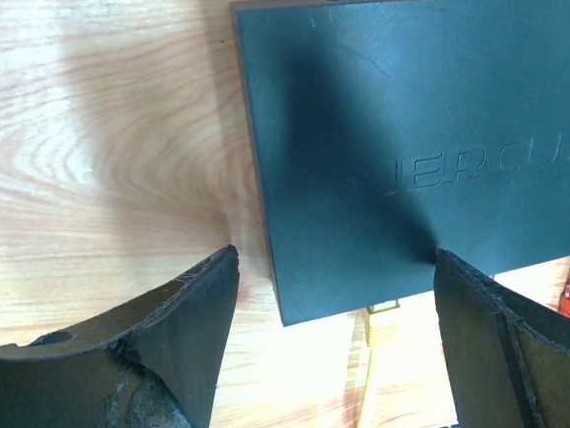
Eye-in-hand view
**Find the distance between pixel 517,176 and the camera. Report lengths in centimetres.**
It's roughly 13.5 cm from the lens.

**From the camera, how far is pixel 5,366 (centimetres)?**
Close to 4.9 cm.

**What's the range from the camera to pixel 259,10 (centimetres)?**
It's about 9.9 cm away.

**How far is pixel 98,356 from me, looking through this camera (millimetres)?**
Roughly 67 mm.

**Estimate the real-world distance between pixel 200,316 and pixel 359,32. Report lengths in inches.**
Best guess: 3.2 in.

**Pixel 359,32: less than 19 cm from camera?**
yes

